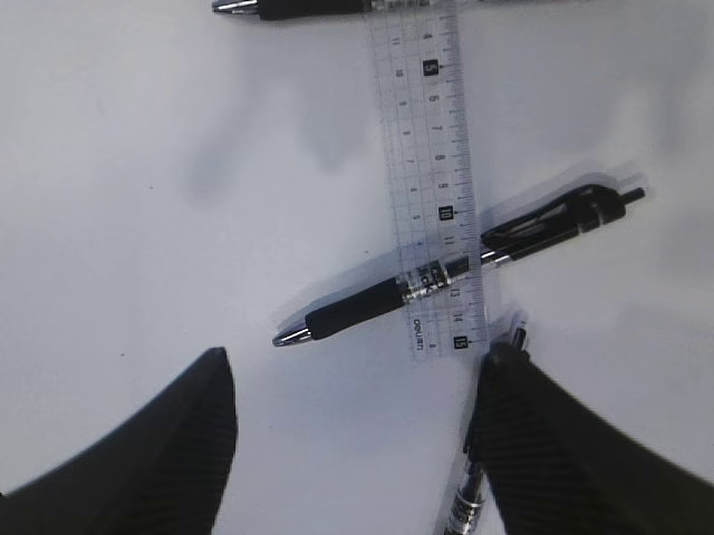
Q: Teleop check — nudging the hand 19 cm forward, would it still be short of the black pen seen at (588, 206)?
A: no
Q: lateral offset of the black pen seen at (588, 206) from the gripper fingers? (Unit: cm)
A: right by 8.4 cm
